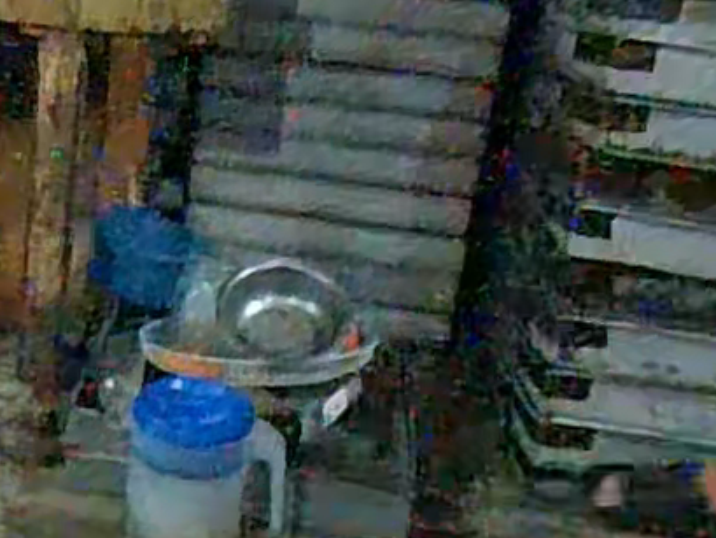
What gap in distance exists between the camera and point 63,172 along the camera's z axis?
1.34 metres

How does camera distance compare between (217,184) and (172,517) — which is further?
(217,184)

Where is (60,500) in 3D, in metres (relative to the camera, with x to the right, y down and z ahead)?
(-0.369, 0.287, 1.371)

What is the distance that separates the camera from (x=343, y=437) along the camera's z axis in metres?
1.58

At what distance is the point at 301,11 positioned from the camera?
1647 mm

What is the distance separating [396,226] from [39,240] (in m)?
0.60

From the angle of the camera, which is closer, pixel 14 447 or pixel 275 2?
pixel 14 447

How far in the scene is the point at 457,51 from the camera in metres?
1.64

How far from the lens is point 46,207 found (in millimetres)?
1340

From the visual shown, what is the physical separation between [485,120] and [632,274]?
0.34 metres

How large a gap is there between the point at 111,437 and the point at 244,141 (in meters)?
0.53

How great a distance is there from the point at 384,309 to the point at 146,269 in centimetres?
37.1

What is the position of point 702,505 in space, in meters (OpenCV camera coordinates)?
(0.404, 0.277, 1.447)

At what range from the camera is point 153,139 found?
167.5cm

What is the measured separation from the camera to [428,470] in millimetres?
1571

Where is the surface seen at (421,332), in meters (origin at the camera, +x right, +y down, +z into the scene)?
(0.085, 0.086, 1.609)

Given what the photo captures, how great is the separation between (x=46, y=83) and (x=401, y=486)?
2.376 ft

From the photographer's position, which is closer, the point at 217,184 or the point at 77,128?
the point at 77,128

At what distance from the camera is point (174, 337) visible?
5.107ft

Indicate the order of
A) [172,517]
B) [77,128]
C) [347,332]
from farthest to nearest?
[347,332] → [77,128] → [172,517]

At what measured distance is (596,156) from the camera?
1.42 metres

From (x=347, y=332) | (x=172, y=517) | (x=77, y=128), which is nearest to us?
(x=172, y=517)

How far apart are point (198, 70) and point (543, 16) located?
51.0 centimetres
